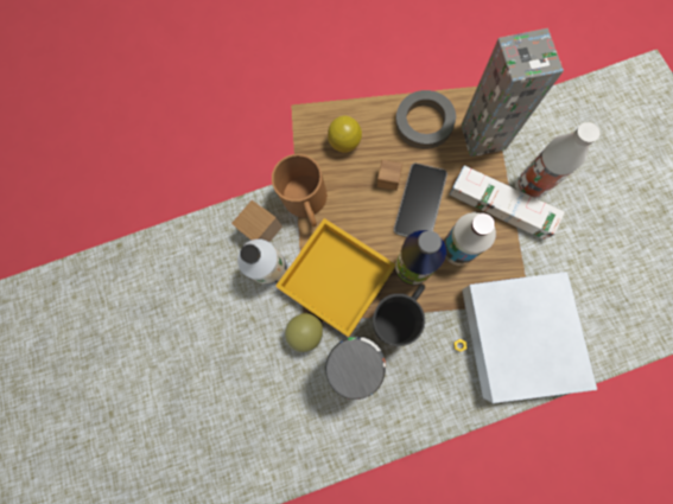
Operator: Identify whichever of the bottle at (x=557, y=161) and the block at (x=389, y=174) lies farther from the camera. Tell me briefly.
Robot: That would be the block.
Operator: Tell me how far into the scene the mug at (x=300, y=184) sits, measured from the camera. Roughly is fine. Tell me briefly.
Robot: Roughly 741 millimetres.
Operator: Compute the norm of the vector from the jar at (x=355, y=368) to the mug at (x=300, y=184). Roughly is fine. Tell me briefly.
Robot: About 382 millimetres, straight-line.
Operator: Give me the depth of the jar at (x=355, y=368). Roughly is fine. Tell me briefly.
Robot: It's roughly 515 millimetres from the lens.
Operator: Estimate how far the block at (x=389, y=174) lies from the bottle at (x=557, y=161) in the physical scene. Roughly is fine. Tell me briefly.
Robot: About 272 millimetres.
Operator: Determine whether the spot at (x=598, y=330) is positioned at a distance of less than 500 millimetres from the camera.
Robot: No
